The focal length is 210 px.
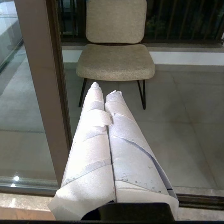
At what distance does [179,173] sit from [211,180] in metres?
0.205

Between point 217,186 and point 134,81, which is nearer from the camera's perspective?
point 217,186

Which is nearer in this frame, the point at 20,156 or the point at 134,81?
the point at 20,156

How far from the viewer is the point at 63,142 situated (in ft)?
2.865

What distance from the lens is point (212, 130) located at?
70.75 inches

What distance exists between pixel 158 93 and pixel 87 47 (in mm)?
833

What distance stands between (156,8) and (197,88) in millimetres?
928

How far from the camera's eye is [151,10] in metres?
2.190

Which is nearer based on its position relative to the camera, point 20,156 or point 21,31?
point 21,31

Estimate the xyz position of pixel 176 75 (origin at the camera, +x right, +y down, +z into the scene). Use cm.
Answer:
(70.6, -40.5, 241.0)

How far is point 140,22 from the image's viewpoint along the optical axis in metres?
1.979

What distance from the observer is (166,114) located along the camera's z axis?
1915mm

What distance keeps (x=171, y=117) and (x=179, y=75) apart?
2.416ft

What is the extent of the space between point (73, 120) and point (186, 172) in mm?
927

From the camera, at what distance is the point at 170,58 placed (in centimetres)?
244.0

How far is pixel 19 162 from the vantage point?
3.336 feet

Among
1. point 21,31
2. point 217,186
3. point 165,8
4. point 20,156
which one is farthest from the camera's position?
point 165,8

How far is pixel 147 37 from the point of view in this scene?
2373 millimetres

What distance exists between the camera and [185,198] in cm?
130.1

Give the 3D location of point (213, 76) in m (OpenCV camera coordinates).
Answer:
(1.094, -0.388, 2.408)

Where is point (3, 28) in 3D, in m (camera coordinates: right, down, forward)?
(-0.310, -0.239, 0.558)

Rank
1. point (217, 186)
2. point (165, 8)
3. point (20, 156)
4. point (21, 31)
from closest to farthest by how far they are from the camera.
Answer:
point (21, 31) < point (20, 156) < point (217, 186) < point (165, 8)

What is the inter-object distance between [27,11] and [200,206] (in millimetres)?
1359
